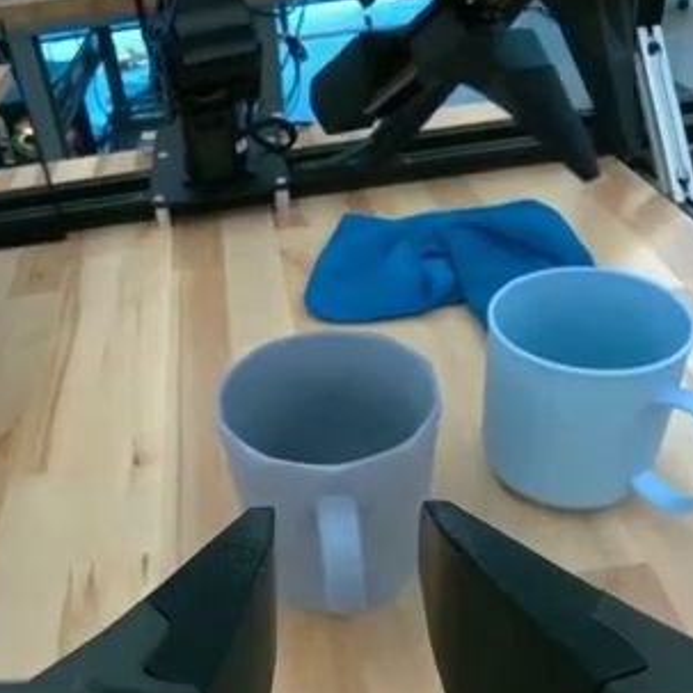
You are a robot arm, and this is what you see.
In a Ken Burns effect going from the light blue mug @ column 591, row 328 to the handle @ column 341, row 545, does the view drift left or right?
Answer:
Left.
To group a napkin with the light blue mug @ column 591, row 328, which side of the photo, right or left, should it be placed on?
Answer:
Right.
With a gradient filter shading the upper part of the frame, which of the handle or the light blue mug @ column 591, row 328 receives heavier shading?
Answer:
The light blue mug.
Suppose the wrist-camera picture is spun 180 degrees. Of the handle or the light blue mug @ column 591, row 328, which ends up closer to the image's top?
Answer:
The handle.
